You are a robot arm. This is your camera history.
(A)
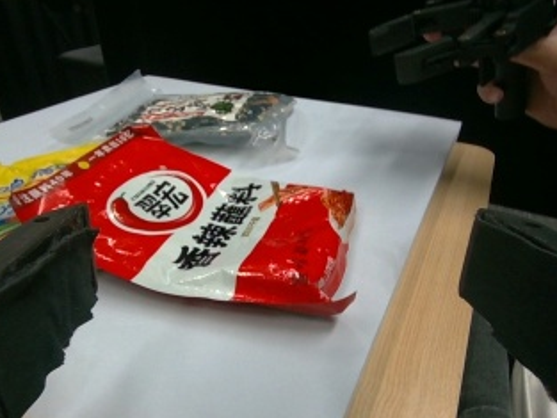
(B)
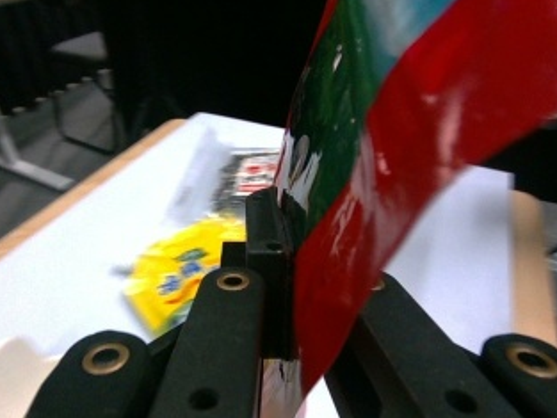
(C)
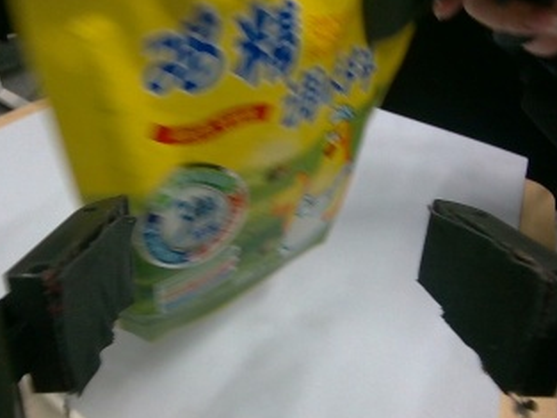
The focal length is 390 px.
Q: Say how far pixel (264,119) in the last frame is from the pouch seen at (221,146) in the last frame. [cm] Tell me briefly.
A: Roughly 2.0 centimeters.
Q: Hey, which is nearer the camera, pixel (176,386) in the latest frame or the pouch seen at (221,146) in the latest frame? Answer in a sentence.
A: The pouch seen at (221,146) in the latest frame sits closer.
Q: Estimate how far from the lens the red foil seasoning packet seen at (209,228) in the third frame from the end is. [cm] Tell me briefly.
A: 26.4 centimeters.
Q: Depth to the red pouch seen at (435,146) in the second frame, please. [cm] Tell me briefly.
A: About 5.1 centimeters.
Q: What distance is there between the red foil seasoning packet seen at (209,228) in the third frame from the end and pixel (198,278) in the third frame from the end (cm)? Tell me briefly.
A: ~5.5 centimeters
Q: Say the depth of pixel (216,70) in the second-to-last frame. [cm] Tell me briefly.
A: Estimated at 135.5 centimeters.
